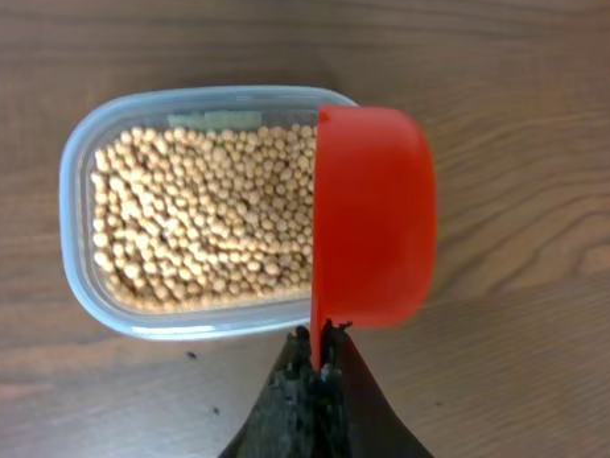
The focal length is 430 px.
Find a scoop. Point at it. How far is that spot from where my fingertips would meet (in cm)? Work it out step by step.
Where the fingertips would meet: pixel (305, 375), depth ≈ 9.5 cm
Scoop: pixel (376, 185), depth ≈ 9.5 cm
Forward = object depth − fingertip depth = 9.5 − 9.5 = 0.0 cm
Right of the fingertips ≈ 1.6 cm
Down from the fingertips ≈ -4.2 cm
Straight-line distance = √(forward² + right² + down²) = √(0.0² + 1.6² + (-4.2)²) = 4.5 cm
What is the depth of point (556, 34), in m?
0.355
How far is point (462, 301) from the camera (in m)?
0.297
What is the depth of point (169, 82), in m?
0.283
